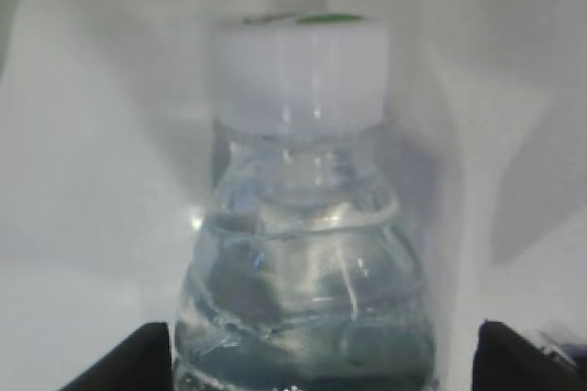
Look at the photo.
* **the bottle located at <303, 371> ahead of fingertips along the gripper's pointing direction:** 0.6cm
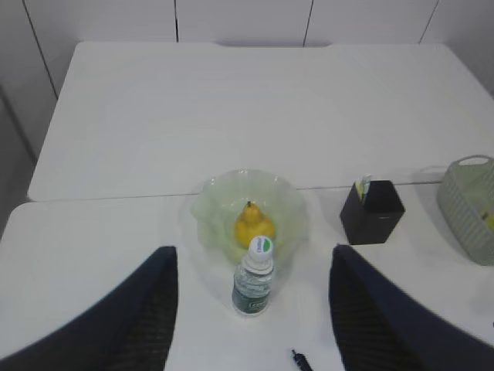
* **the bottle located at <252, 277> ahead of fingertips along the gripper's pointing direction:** 34.7cm
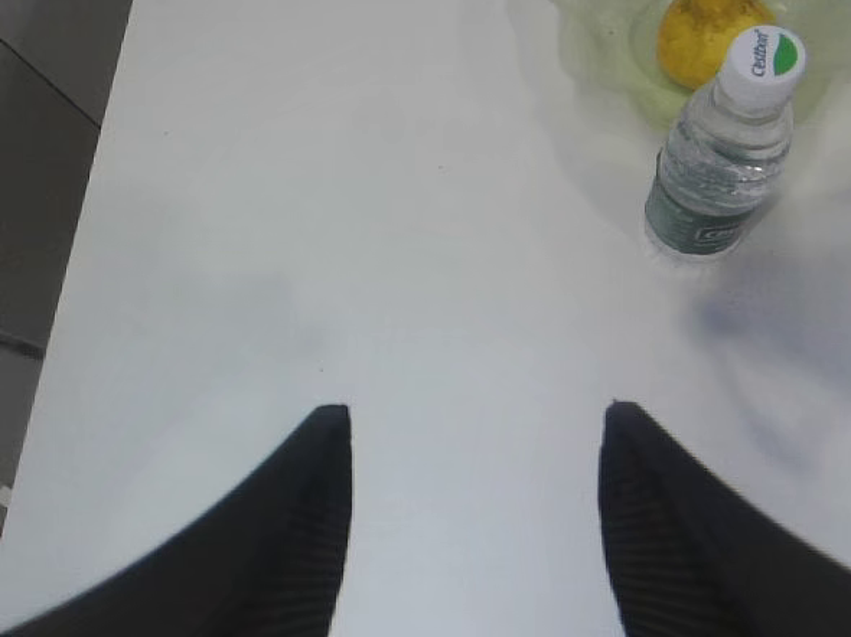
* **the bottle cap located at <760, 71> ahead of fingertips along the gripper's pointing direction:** 20.3cm
